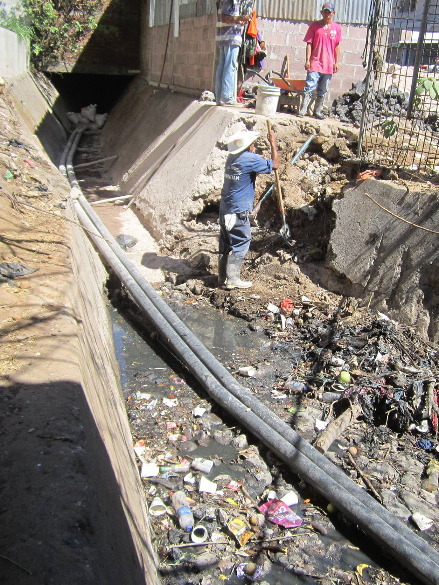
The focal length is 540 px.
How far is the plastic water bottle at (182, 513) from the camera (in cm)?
385.9
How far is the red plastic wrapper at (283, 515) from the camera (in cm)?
395.7
